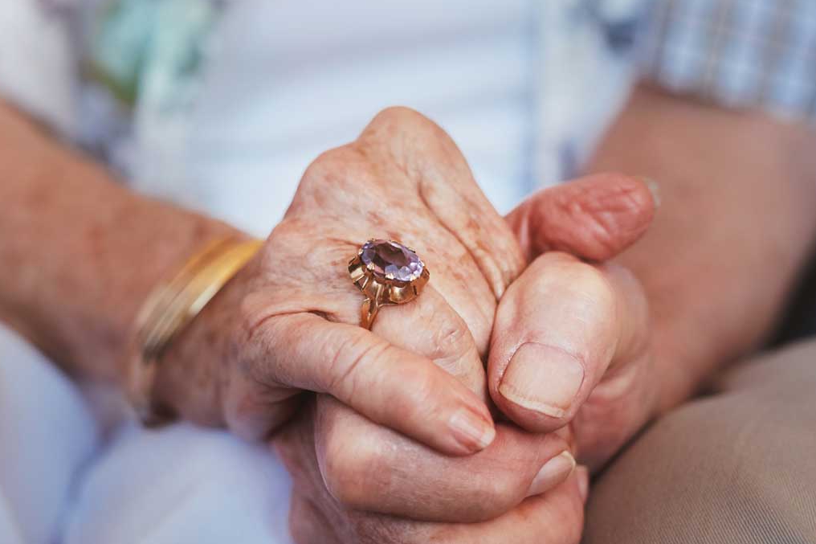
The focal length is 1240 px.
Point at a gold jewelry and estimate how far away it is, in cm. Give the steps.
Location: (179, 314)
Endpoints: (130, 402), (227, 239)
Size in pixels = sqrt((227 - 130)^2 + (402 - 239)^2) = 190 px
Actual size: about 5.9 cm
Distance = focal length * actual size / size in pixels = 1240 * 5.9 / 190 = 38.5 cm
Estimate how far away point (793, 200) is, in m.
0.514
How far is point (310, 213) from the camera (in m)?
0.339
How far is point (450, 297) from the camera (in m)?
0.327
